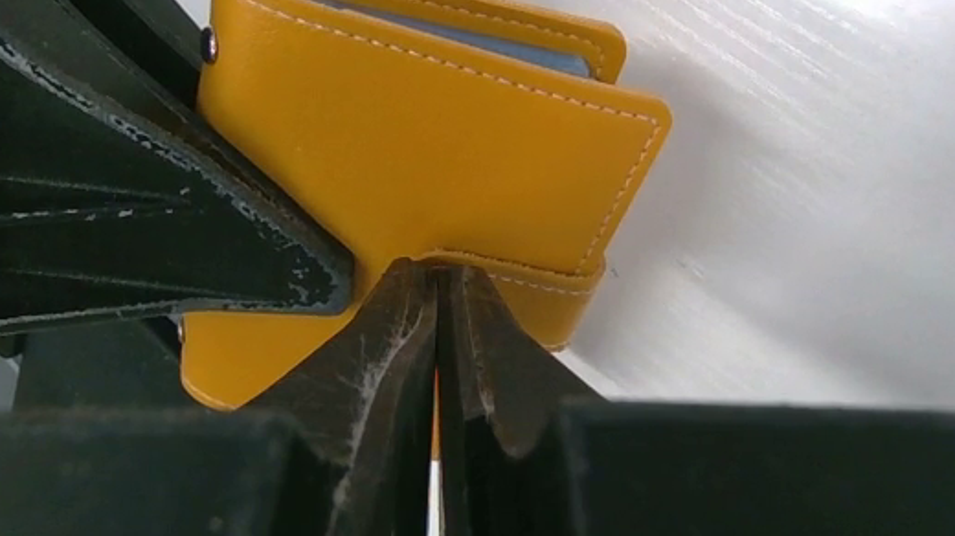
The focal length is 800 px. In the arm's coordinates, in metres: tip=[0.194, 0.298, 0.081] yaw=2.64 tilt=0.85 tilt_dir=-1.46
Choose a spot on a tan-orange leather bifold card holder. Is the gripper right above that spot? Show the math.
Tan-orange leather bifold card holder: pixel (421, 103)
Where the gripper would land: (593, 205)
Gap right in the image ≈ 0.003 m
Gap up in the image ≈ 0.034 m
Image right, in the arm's axes = (cos(yaw), sin(yaw)) = (cos(2.64), sin(2.64)) = (-0.877, 0.481)
Image up, in the arm's axes = (-sin(yaw), cos(yaw)) = (-0.481, -0.877)
Move = gap right × image right + gap up × image up = 0.003 × (-0.877, 0.481) + 0.034 × (-0.481, -0.877) = (-0.019, -0.028) m
Goal = tip + move = (0.194, 0.298) + (-0.019, -0.028) = (0.175, 0.270) m
Distance to move = √((-0.019)² + (-0.028)²) = 0.034 m
Lined up (within 0.02 m)? 0.034 ≥ 0.02, so no
